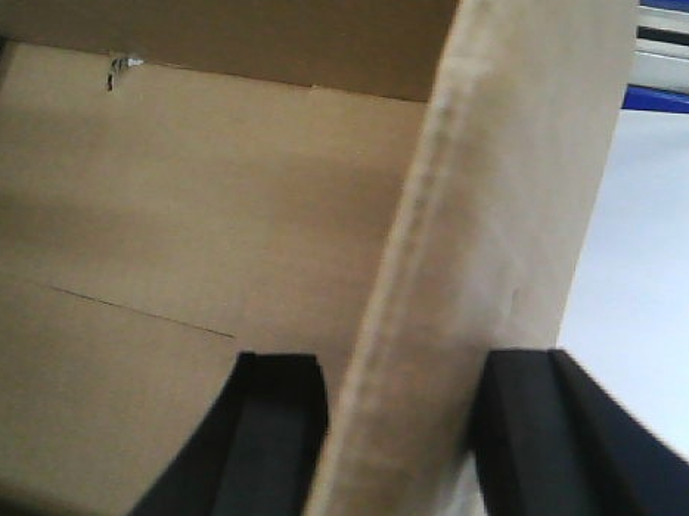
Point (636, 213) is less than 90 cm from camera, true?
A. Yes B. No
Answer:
A
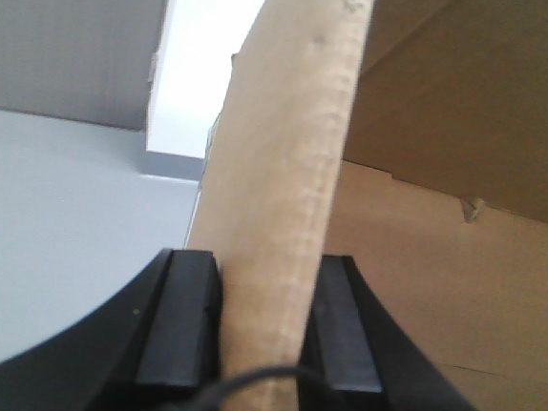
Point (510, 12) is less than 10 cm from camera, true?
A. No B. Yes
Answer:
A
